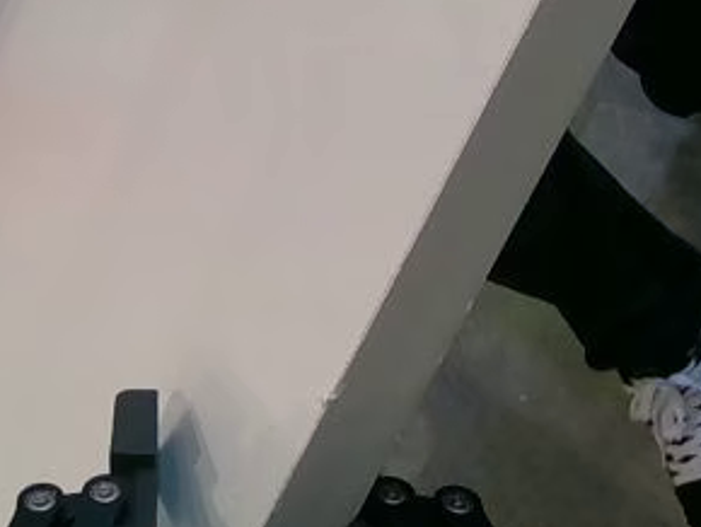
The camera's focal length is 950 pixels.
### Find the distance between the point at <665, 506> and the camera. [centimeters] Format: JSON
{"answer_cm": 100.1}

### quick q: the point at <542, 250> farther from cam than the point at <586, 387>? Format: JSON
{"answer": false}

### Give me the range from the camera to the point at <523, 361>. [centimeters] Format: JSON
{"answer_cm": 119.0}

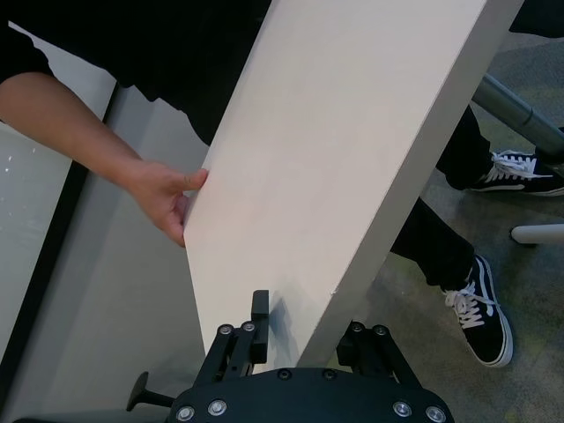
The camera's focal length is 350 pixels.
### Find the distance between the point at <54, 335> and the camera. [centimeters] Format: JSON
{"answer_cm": 127.7}

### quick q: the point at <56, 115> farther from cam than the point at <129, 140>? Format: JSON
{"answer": false}

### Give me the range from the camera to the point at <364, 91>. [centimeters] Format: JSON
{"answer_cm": 17.1}

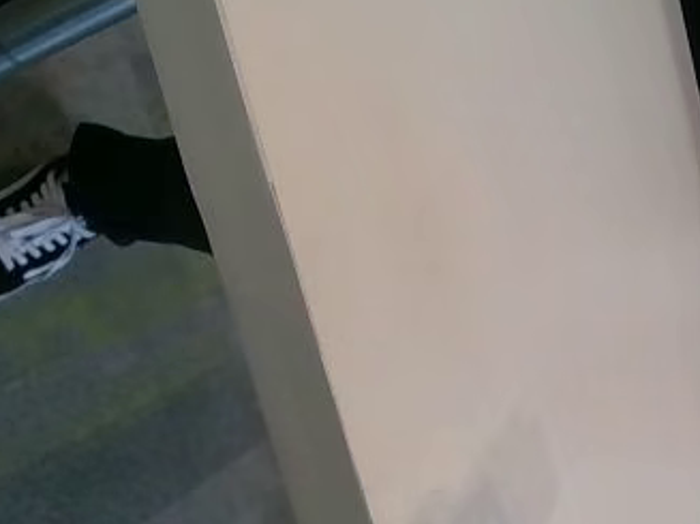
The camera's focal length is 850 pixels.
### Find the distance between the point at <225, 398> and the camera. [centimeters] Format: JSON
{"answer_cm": 122.0}

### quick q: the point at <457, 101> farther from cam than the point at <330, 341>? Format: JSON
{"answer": true}

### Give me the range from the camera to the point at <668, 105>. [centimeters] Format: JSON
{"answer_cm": 38.5}

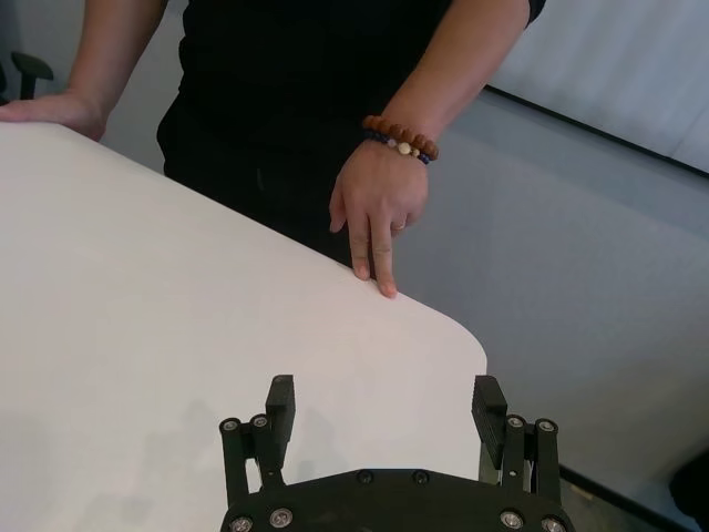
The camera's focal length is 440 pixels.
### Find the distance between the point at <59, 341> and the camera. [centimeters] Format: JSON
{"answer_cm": 25.6}

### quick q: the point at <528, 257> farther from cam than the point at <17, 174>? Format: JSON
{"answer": true}

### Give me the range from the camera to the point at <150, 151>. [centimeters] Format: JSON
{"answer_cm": 149.6}

